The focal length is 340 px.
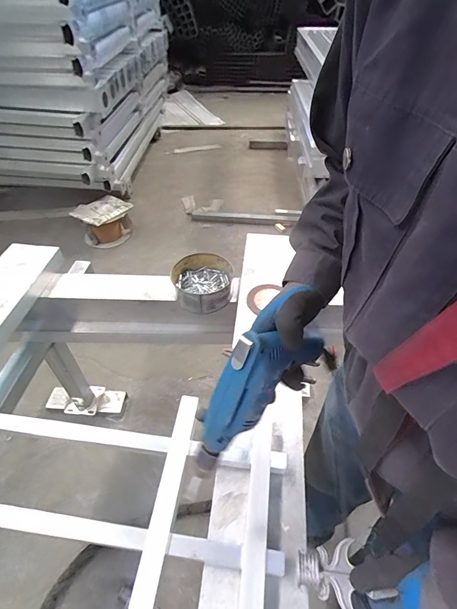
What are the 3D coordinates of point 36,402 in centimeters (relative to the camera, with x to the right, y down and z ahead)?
(-76.3, 38.8, 134.4)

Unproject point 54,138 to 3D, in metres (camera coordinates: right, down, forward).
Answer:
(-0.928, -0.887, 1.804)

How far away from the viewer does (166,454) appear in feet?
1.82

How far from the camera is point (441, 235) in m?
0.17

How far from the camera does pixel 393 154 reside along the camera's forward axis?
215mm

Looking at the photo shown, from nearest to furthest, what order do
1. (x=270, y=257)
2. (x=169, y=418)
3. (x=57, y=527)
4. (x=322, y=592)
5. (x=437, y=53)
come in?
(x=437, y=53), (x=322, y=592), (x=57, y=527), (x=270, y=257), (x=169, y=418)

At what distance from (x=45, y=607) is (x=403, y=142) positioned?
52.08 inches

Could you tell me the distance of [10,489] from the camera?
113.7 cm

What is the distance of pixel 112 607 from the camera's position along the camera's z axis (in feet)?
3.02

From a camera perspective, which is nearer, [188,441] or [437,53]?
[437,53]

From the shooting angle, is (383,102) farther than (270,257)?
No

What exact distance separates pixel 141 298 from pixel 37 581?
2.892 ft

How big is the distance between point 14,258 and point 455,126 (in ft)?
3.52

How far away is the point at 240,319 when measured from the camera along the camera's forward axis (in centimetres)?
83.3

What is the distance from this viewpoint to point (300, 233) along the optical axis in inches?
17.52

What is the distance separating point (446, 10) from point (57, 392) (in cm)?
148.8

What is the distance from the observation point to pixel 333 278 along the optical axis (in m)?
0.41

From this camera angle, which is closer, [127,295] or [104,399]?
[127,295]

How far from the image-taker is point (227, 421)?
367mm

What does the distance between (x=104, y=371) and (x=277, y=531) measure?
1.09 m

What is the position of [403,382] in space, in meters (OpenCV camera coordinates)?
(0.105, 0.046, 0.202)

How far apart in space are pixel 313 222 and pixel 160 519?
0.47 meters

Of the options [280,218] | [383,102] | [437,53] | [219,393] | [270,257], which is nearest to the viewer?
[437,53]
